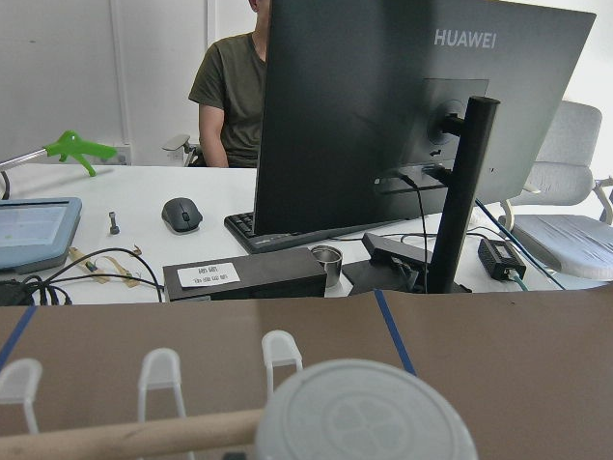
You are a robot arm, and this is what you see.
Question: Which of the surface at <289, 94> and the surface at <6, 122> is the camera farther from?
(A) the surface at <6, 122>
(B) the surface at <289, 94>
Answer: (A) the surface at <6, 122>

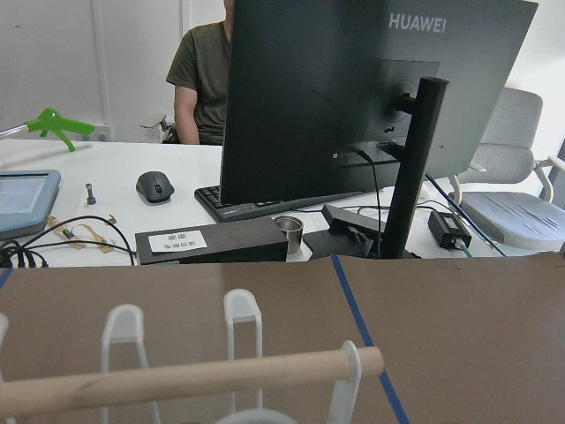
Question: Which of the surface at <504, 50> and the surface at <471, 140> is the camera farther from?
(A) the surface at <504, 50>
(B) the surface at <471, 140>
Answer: (B) the surface at <471, 140>

